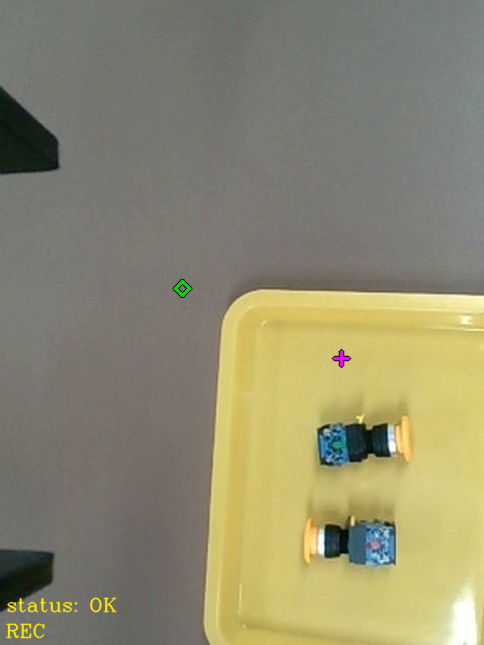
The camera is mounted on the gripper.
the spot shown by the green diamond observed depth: 62.0 cm
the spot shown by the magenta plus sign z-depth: 57.2 cm
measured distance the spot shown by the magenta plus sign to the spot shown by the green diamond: 16.5 cm
